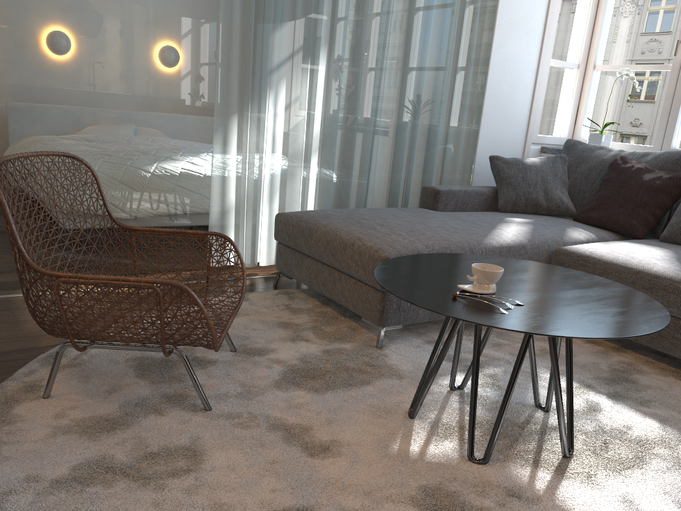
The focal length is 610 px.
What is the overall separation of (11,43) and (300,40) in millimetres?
1347

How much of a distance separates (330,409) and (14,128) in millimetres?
1831

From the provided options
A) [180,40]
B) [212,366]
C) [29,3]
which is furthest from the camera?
[180,40]

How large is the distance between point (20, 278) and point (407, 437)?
1211mm

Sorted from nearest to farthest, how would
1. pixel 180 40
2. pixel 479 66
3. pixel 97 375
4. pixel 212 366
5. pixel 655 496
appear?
pixel 655 496, pixel 97 375, pixel 212 366, pixel 180 40, pixel 479 66

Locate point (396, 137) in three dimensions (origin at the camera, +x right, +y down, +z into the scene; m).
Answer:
(0.34, -0.70, 3.73)

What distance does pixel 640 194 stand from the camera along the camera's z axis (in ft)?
10.8

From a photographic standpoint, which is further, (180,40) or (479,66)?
(479,66)

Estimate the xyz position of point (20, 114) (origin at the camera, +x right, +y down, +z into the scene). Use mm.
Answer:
(-1349, -590, 2640)

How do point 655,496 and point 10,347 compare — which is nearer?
point 655,496

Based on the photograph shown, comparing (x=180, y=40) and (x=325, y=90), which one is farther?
(x=325, y=90)

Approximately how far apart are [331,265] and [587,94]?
2.76 m

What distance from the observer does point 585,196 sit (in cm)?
365

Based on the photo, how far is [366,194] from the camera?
3.71 meters

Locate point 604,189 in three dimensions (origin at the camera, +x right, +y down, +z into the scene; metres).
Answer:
(1.47, -0.37, 3.47)

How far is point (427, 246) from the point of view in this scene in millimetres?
2581

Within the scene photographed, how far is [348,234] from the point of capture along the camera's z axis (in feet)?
8.90

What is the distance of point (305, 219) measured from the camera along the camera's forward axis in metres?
3.01

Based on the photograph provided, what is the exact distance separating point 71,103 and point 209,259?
1031 mm

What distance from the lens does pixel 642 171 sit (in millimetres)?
3365

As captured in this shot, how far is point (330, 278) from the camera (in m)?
2.78

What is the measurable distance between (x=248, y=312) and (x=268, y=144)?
0.97m

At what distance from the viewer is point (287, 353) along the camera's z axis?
237 centimetres
